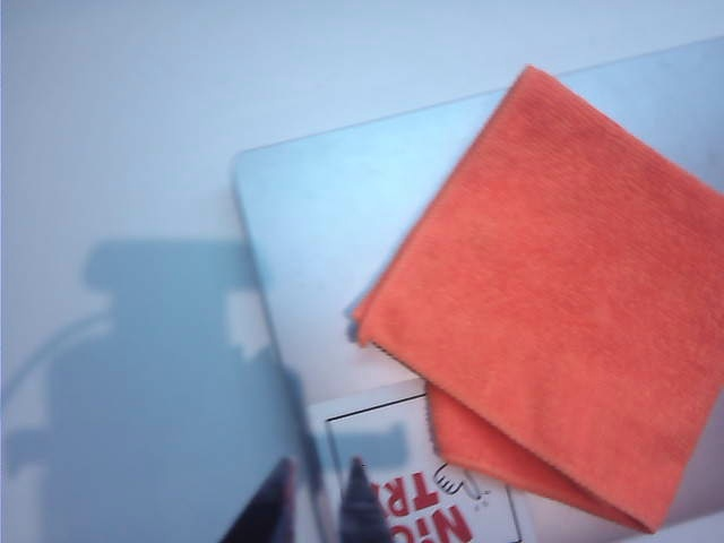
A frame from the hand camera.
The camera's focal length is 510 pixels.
camera depth of the orange rag at pixel (x=554, y=294): 0.240m
point (x=333, y=386) depth value: 0.247m
the closed silver laptop at pixel (x=318, y=226) depth from viewpoint: 0.256m
point (x=380, y=522) camera depth: 0.080m
distance from the orange rag at pixel (x=554, y=294) to point (x=333, y=386): 0.113m
point (x=451, y=516) z distance from camera: 0.241m
point (x=632, y=429) depth value: 0.231m
Euclidean point (x=76, y=456)–point (x=632, y=429): 0.268m
